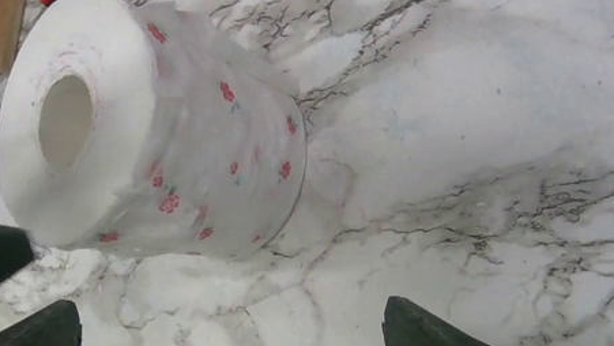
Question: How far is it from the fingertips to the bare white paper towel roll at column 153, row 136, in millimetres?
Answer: Approx. 82 mm.

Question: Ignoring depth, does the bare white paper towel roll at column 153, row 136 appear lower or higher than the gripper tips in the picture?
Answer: Higher.

